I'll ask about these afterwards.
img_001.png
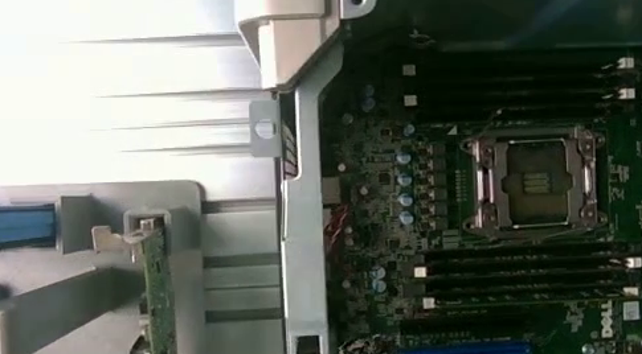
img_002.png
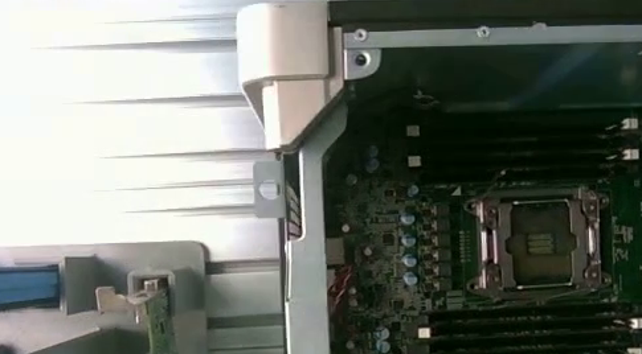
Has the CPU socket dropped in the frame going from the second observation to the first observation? no
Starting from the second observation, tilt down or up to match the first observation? down
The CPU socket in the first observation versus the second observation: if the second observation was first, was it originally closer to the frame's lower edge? yes
